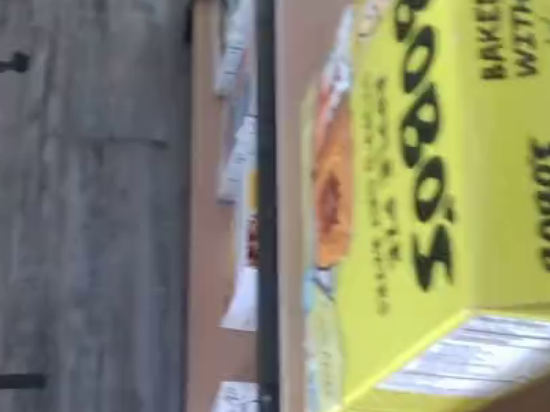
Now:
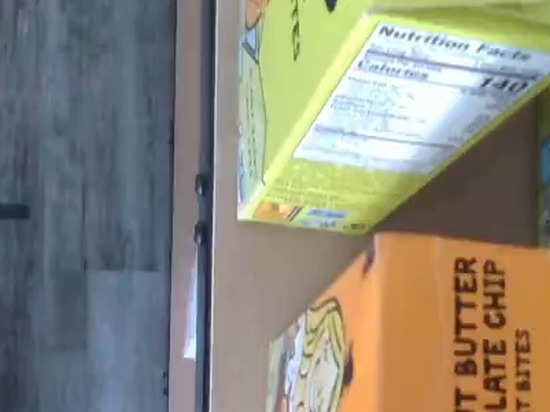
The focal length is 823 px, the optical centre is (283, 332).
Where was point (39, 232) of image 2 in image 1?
[55, 401]
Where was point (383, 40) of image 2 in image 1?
[477, 323]
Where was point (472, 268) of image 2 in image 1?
out of view
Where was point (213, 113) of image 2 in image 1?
[279, 331]
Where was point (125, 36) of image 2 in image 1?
[139, 216]
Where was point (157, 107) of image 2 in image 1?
[169, 279]
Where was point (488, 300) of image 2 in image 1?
out of view
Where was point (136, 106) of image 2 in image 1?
[150, 279]
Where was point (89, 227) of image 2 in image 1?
[104, 394]
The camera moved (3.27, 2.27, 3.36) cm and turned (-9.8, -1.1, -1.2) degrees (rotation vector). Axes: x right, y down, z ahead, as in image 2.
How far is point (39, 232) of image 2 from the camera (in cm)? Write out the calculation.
In image 1: (55, 401)
Lens distortion: small
Without the rotation = (55, 401) rotated by (9.8, 1.1, 1.2) degrees = (72, 255)
Parallax in x = 72 − 39 = 33 px
Pixels from centre = 72 − 283 = -211 px
Depth = (focal length × move right − pixels from centre × move ahead) / parallax = (823 × 3.27 − (-211) × 3.36) / 33 = (2691.21 − (-708.96)) / 33 = 3400.17 / 33 = 103.0 cm
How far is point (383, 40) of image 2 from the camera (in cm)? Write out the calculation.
In image 1: (477, 323)
Lens distortion: small
Without the rotation = (477, 323) rotated by (9.8, 1.1, 1.2) degrees = (499, 185)
Parallax in y = 185 − 40 = 145 px
Pixels from centre = 185 − 332 = -147 px
Depth = (focal length × move down − pixels from centre × move ahead) / parallax = (823 × 2.27 − (-147) × 3.36) / 145 = (1868.21 − (-493.92)) / 145 = 2362.13 / 145 = 16.3 cm
